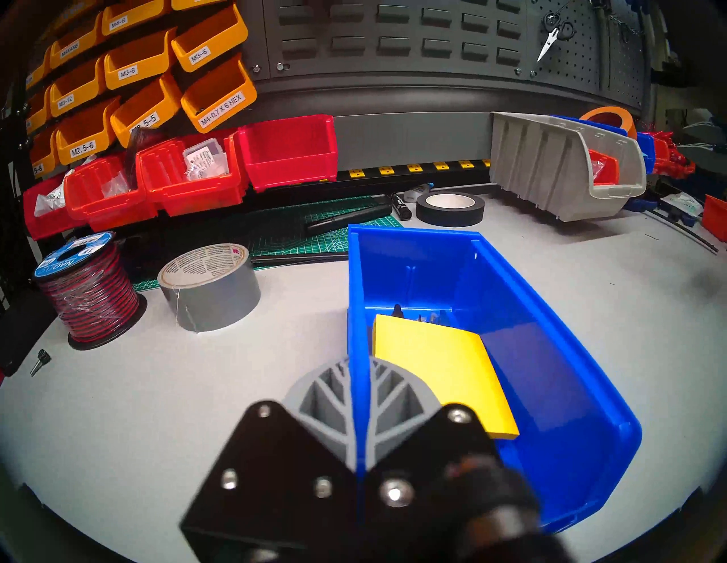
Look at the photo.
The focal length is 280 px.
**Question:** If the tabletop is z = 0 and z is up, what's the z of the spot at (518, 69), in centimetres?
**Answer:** 23.8

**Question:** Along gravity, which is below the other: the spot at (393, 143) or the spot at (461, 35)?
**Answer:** spot at (393, 143)

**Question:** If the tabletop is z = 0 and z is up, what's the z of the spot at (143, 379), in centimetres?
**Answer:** 0.0

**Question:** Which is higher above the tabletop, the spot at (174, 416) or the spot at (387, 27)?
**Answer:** spot at (387, 27)

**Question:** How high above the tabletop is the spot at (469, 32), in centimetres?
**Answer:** 29.1

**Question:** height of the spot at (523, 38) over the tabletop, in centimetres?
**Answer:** 30.0

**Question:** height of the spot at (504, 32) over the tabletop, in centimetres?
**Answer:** 30.2

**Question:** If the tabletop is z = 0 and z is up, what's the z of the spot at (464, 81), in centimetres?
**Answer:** 20.8

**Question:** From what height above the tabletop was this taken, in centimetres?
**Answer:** 16.7

